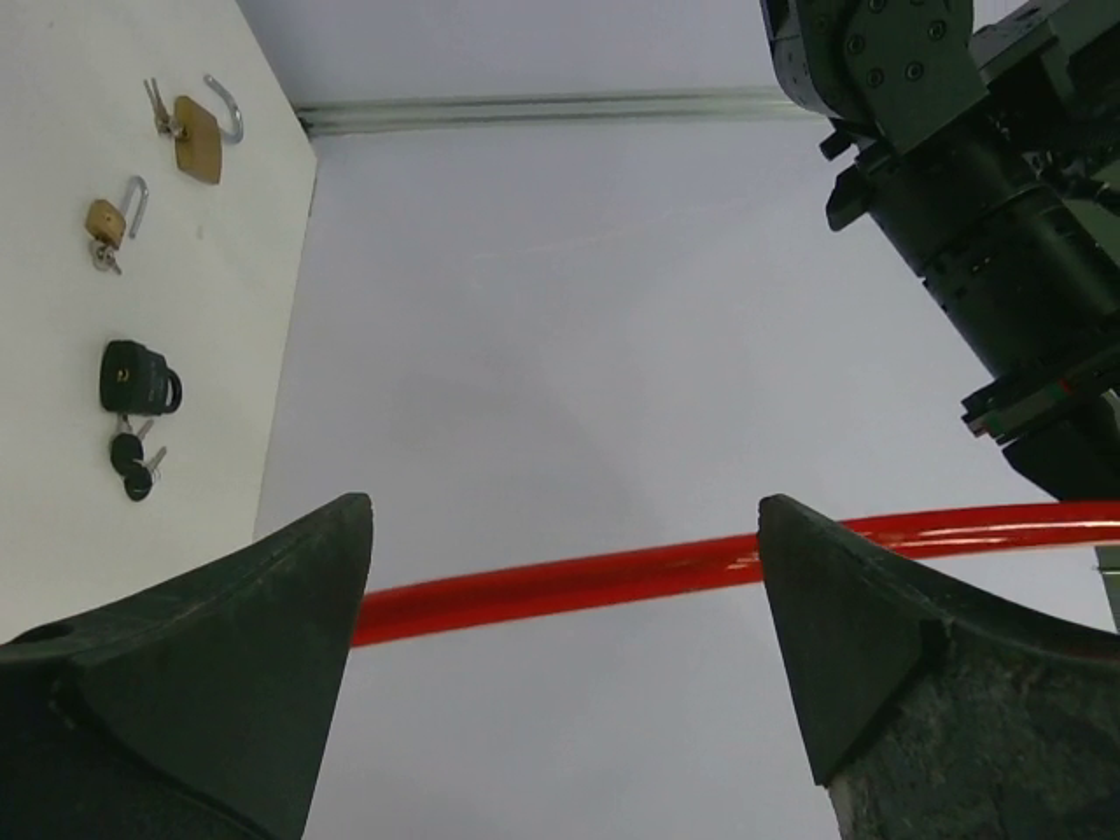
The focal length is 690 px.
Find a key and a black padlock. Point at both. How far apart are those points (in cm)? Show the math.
Key: at (142, 476), depth ≈ 55.9 cm
Black padlock: at (142, 385), depth ≈ 53.3 cm
Offset in the image plane ≈ 7.5 cm
Depth offset = 55.9 - 53.3 = 2.6 cm
Straight-line distance = √(offset in the image plane² + depth offset²) = √(7.5² + 2.6²) = 7.9 cm
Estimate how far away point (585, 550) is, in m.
0.73
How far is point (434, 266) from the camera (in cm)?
87.8
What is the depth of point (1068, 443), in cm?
23.7
